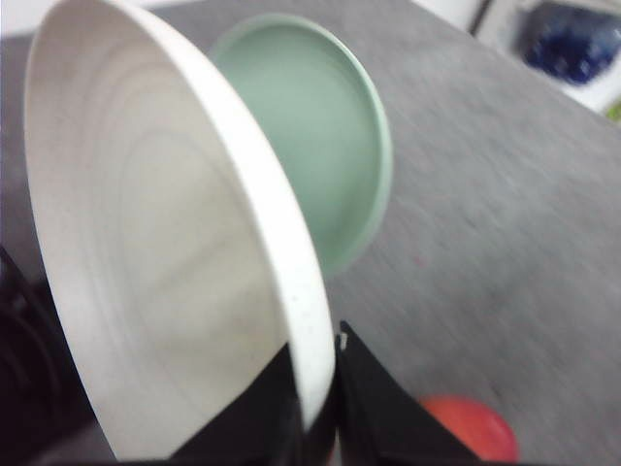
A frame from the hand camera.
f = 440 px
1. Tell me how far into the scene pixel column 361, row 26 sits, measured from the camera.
0.732 m
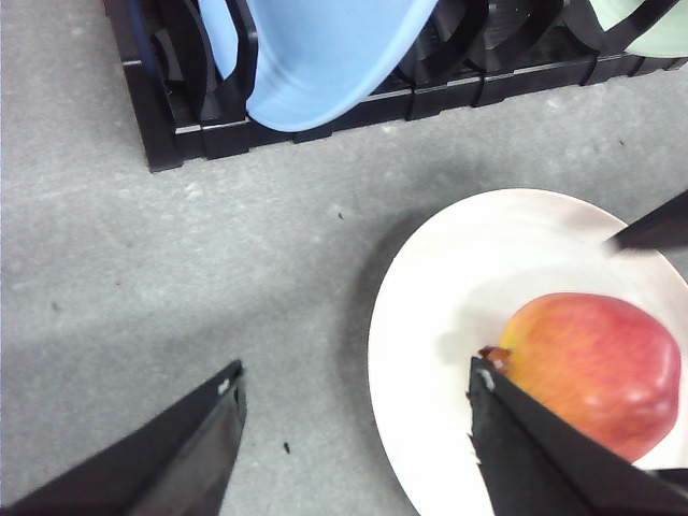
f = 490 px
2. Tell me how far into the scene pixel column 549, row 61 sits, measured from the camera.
0.330 m
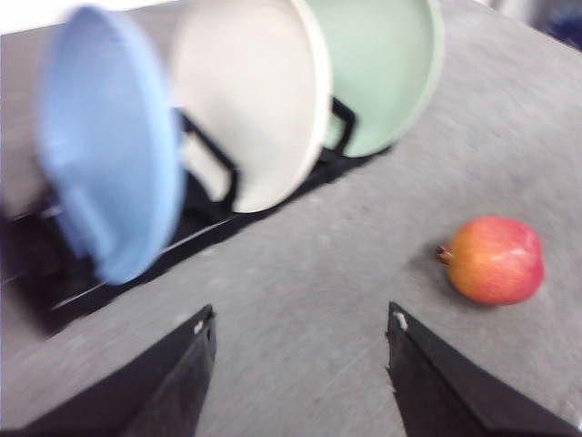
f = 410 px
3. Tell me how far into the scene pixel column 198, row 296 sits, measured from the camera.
0.359 m
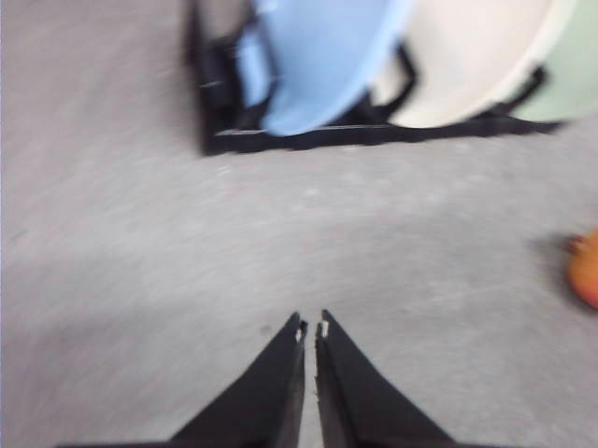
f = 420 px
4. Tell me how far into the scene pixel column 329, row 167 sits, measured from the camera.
0.391 m
